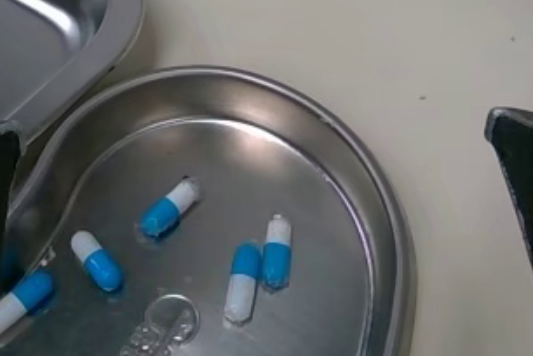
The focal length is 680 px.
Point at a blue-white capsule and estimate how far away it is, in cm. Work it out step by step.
Position in the image: (100, 266)
Endpoints: (77, 235), (118, 289)
Size in pixels = √((118 - 77)² + (289 - 235)²) = 68 px
Actual size ≈ 2.0 cm
Distance from the camera = focal length · actual size / size in pixels = 680 · 2.0 / 68 = 20.0 cm
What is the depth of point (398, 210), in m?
0.182
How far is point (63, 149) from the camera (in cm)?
20.2
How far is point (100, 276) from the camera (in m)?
0.187
